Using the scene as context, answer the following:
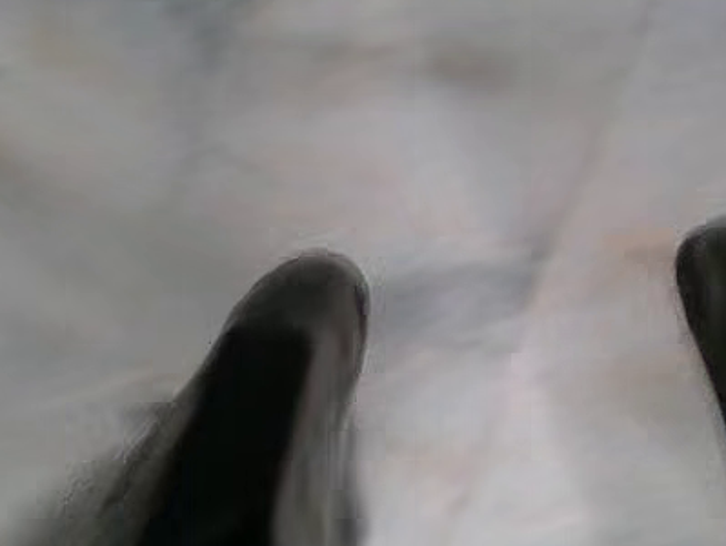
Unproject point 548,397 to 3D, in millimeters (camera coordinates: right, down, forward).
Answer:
(165, 110, 639)

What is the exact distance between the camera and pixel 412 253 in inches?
25.22

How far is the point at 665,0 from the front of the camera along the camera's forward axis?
26.29 inches

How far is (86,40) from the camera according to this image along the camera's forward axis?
0.724 metres

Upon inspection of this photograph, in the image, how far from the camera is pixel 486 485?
25.13 inches

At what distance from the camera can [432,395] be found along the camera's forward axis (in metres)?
0.638

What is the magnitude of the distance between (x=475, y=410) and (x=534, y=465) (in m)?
0.073

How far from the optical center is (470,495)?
63.8 centimetres

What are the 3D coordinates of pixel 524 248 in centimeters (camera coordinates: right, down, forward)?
(14.3, -2.2, 64.2)

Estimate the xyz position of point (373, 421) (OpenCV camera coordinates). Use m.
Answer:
(0.010, 0.130, 0.639)

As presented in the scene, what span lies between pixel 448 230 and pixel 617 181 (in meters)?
0.159

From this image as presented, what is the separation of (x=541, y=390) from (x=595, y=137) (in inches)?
9.08

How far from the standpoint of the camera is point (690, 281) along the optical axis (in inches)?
3.75

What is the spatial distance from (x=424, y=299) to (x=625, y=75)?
0.892 ft

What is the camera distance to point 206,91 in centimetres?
66.8

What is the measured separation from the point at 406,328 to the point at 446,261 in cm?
6.8

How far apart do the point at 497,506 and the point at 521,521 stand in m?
0.026

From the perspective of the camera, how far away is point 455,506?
638 mm
